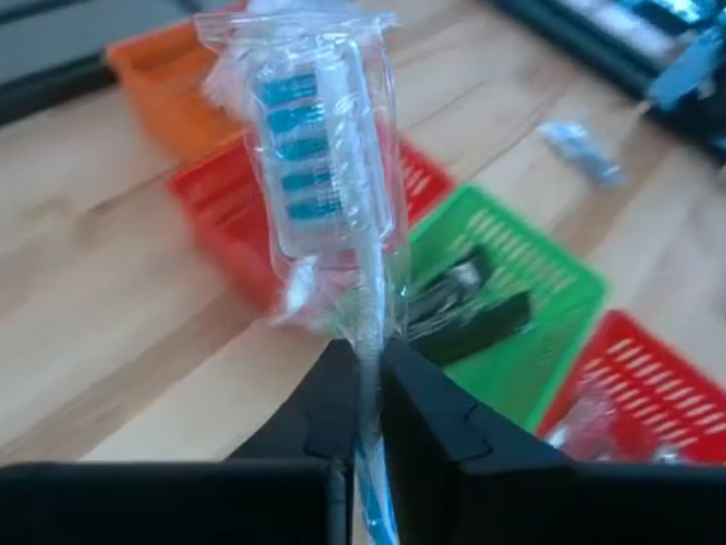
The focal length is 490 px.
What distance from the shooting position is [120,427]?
9.60 inches

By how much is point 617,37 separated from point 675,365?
0.471m

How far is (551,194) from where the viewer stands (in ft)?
1.446

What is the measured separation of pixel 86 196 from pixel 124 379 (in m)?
0.133

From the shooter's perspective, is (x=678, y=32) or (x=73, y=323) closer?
(x=73, y=323)

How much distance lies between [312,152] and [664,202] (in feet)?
1.558

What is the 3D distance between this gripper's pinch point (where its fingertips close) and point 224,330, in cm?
19.9

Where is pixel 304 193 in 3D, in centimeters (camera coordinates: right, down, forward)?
(-1.3, -1.8, 10.9)

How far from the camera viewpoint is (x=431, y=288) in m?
0.319

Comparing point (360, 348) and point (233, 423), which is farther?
point (233, 423)

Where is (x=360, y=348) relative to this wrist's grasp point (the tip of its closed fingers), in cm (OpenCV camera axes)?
(-0.2, -0.5, -1.2)

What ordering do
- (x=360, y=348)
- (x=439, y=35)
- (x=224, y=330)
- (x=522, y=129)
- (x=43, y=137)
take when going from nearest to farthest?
(x=360, y=348) → (x=224, y=330) → (x=43, y=137) → (x=522, y=129) → (x=439, y=35)

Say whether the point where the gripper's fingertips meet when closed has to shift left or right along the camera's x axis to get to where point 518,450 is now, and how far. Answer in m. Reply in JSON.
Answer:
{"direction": "right", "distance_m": 0.017}

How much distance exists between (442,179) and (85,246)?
23.2 cm

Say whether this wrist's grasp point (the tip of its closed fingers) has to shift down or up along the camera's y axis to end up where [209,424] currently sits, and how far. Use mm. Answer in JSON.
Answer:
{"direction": "down", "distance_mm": 62}

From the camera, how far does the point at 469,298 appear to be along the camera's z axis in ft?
1.082

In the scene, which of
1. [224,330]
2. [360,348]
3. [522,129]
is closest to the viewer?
[360,348]

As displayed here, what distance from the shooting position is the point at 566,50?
23.13 inches

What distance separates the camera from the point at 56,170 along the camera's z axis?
31.6 centimetres

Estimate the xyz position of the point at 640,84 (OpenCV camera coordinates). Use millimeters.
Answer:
(303, -207, 559)

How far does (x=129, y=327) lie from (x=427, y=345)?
0.178 metres

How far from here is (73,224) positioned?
0.975 ft

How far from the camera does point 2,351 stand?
0.246 metres

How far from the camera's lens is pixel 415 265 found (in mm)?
323

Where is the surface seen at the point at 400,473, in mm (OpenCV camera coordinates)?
(6, 32, 79)

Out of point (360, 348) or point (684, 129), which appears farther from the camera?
point (684, 129)

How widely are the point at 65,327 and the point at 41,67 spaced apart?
218 mm
